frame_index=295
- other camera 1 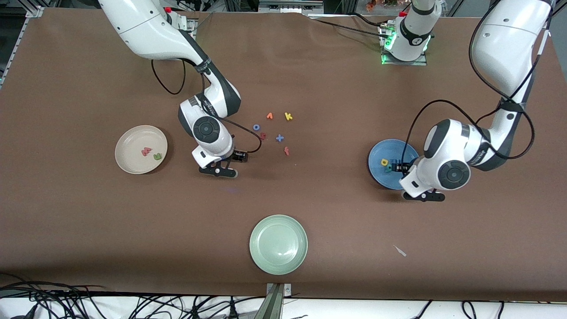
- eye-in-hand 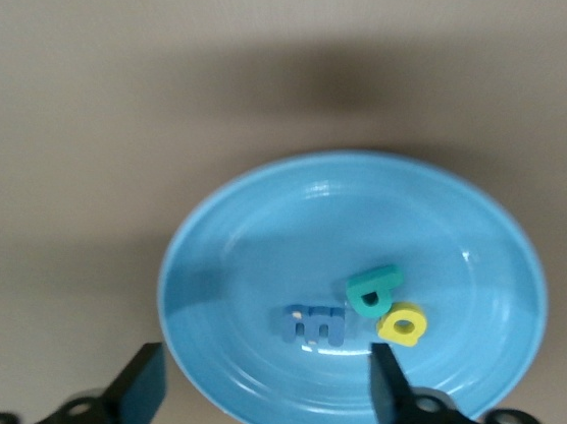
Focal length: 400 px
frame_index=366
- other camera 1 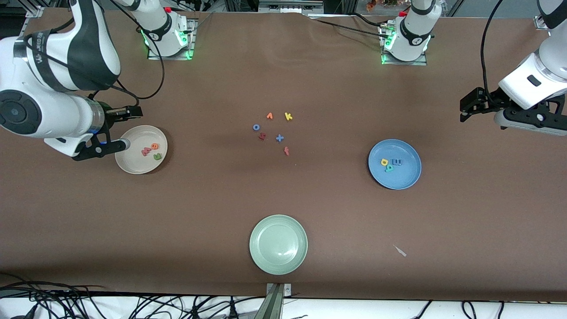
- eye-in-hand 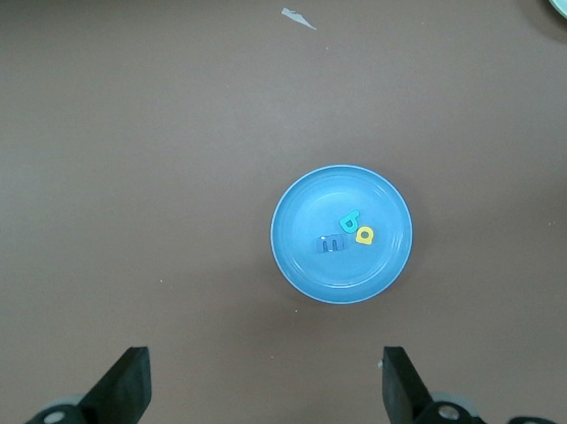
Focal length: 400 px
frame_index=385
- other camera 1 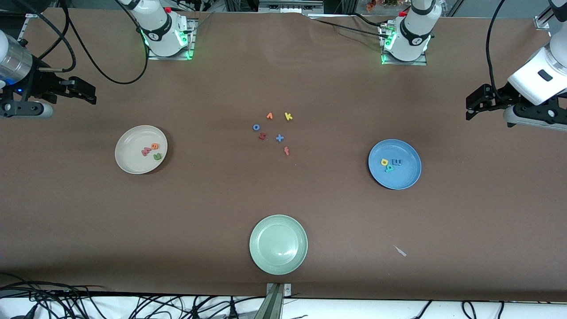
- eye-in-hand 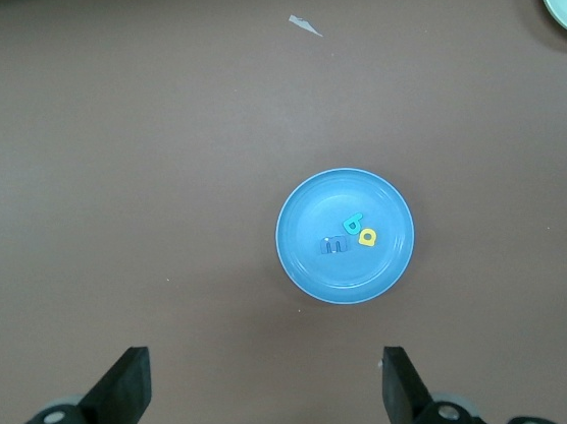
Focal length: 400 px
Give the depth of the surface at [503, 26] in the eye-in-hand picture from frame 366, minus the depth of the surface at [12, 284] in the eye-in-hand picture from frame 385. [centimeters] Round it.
-9
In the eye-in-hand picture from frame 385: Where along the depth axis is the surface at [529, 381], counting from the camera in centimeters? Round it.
59
